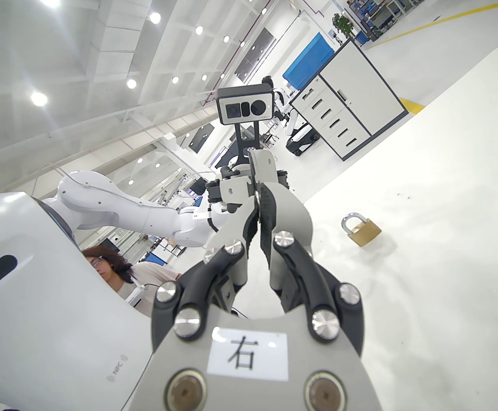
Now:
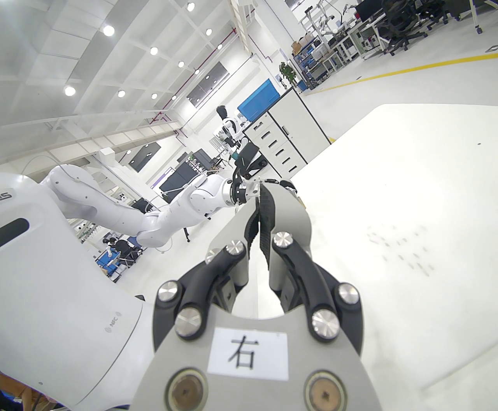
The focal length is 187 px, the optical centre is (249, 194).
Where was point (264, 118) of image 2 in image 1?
[315, 84]
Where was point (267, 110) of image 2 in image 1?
[319, 73]
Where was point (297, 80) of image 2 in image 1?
[355, 32]
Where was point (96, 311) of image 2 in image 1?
[98, 355]
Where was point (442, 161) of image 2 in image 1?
out of view
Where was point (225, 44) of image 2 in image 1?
[270, 7]
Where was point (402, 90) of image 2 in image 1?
out of view
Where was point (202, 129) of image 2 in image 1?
hidden
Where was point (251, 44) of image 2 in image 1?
[298, 0]
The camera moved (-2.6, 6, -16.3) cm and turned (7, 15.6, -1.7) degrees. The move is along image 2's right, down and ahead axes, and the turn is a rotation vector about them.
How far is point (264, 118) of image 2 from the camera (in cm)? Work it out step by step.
In image 1: (315, 84)
Lens distortion: small
With the camera's turn undone = (315, 84) rotated by (-7, -15.6, 1.7) degrees = (262, 119)
Parallax in x = 262 - 264 = -2 px, too small to triangulate
Depth ≈ 201.8 cm
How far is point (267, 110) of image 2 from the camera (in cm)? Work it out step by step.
In image 1: (319, 73)
Lens distortion: small
With the camera's turn undone = (319, 73) rotated by (-7, -15.6, 1.7) degrees = (265, 110)
Parallax in x = 265 - 267 = -2 px, too small to triangulate
Depth ≈ 197.7 cm
